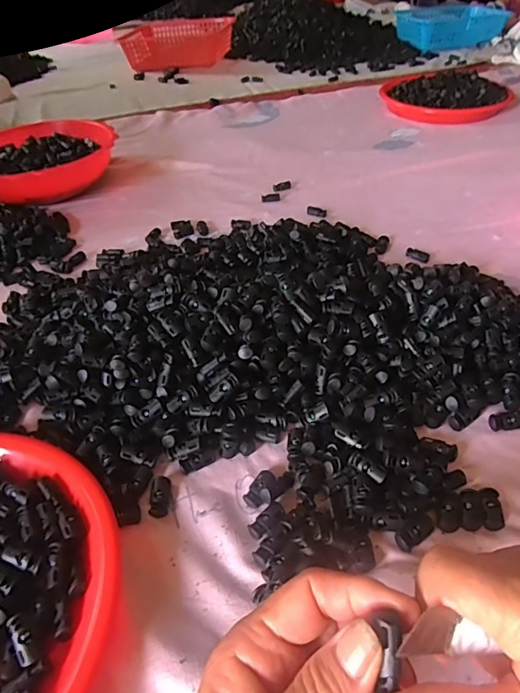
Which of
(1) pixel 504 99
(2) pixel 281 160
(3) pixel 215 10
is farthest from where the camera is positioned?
(3) pixel 215 10

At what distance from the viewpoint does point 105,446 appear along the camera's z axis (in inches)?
14.23

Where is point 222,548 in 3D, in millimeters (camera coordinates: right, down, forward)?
(-25, 135, 317)

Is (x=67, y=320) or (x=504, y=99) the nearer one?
(x=67, y=320)

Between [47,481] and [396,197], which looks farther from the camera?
[396,197]

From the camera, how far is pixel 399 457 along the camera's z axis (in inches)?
13.35

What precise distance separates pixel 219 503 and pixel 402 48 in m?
1.326

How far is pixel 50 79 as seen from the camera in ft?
3.862

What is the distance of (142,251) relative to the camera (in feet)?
1.908

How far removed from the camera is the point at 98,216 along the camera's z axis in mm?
674

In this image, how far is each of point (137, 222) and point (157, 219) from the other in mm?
28

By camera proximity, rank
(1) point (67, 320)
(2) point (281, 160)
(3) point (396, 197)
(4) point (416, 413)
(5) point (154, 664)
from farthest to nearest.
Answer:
1. (2) point (281, 160)
2. (3) point (396, 197)
3. (1) point (67, 320)
4. (4) point (416, 413)
5. (5) point (154, 664)

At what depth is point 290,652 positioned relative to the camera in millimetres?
190

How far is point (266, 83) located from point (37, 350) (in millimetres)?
913

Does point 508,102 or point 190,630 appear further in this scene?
point 508,102

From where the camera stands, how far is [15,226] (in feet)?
1.996

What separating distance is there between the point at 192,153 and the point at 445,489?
2.277 feet

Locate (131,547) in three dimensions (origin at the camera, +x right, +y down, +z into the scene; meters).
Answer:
(-0.087, 0.137, 0.323)

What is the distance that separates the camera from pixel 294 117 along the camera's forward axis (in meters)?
0.917

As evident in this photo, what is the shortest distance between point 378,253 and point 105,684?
0.483 m

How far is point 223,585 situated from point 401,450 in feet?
0.503

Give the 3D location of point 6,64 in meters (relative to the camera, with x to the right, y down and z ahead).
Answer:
(-0.642, -0.716, 1.199)

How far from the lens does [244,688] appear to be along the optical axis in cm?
18.0
